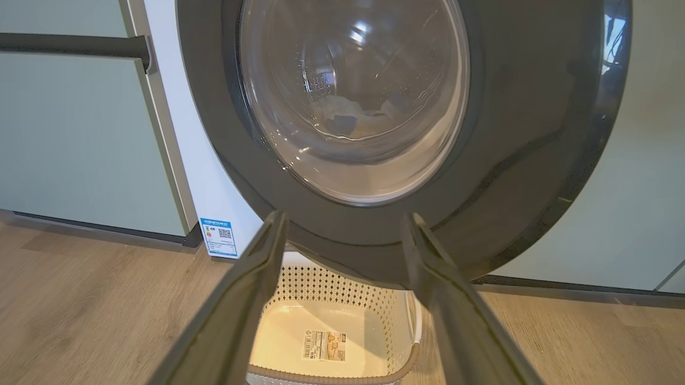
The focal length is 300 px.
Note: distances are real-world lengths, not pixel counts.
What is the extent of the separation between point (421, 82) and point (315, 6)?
0.587 ft

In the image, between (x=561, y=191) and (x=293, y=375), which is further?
(x=293, y=375)

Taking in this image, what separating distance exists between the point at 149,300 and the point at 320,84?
1.955 feet

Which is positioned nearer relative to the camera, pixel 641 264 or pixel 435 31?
pixel 435 31

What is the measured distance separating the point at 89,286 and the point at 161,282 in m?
0.17

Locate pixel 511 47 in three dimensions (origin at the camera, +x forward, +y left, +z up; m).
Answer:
(0.191, -0.114, 0.098)

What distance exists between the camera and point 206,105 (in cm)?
44.0

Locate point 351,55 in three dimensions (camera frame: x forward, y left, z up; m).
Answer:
(0.414, -0.013, 0.197)

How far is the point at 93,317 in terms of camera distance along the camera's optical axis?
0.61 meters

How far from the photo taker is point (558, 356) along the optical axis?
600 mm

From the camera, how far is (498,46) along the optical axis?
19.7 cm

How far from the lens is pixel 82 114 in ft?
1.64

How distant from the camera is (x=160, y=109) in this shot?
0.49 metres

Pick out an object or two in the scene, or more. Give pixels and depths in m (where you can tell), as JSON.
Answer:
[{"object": "basket", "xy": [375, 379], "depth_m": 0.399}, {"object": "door glass", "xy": [350, 117]}, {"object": "dark handle bar", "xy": [49, 43], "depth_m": 0.428}]

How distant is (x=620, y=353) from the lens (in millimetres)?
616

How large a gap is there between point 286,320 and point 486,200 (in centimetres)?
50.7

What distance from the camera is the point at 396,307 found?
545mm

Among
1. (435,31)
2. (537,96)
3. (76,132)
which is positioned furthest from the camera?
(76,132)
